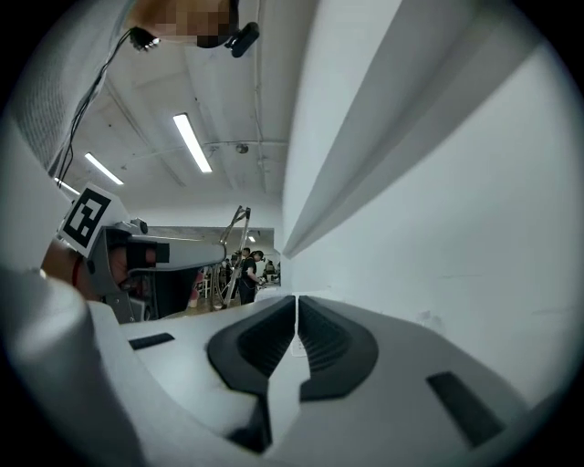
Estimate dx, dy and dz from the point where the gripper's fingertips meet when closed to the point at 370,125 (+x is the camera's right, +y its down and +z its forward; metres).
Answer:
(0.227, -0.345, 0.198)

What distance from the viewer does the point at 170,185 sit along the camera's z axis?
12.152 ft

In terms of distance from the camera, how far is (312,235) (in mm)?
1313

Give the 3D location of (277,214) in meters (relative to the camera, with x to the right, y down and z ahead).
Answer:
(-0.462, -0.392, 4.037)

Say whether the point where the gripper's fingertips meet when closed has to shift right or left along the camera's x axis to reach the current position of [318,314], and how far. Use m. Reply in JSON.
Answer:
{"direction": "right", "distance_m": 0.022}

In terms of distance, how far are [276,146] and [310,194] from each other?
2.463m

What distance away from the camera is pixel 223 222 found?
3.741 m

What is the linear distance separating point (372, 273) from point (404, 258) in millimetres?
160

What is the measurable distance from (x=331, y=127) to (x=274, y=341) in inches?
20.87

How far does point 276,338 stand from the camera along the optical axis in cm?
7.6

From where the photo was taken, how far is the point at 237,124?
2.065 m

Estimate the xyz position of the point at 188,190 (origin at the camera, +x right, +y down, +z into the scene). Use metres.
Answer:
(-3.463, -1.247, 3.792)

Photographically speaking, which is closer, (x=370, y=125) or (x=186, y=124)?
(x=370, y=125)

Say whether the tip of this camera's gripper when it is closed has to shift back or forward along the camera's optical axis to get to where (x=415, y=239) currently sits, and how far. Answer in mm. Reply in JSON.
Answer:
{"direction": "forward", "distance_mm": 179}

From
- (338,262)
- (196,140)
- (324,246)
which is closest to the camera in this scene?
(338,262)

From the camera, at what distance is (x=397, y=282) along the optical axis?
336mm

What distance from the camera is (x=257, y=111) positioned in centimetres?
184.4

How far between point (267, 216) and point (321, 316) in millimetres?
4000

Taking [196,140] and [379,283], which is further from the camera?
[196,140]

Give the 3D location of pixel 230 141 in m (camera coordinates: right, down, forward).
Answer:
(-1.295, -1.773, 2.402)

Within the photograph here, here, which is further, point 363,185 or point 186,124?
point 186,124

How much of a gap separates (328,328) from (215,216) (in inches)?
172.20

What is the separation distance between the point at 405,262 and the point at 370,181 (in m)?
0.308

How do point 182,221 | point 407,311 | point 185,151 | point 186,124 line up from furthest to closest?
1. point 182,221
2. point 185,151
3. point 186,124
4. point 407,311

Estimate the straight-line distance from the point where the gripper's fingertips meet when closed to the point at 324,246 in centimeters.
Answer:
92.7

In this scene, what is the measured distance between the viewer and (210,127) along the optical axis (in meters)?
2.017

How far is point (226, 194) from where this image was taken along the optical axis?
3957mm
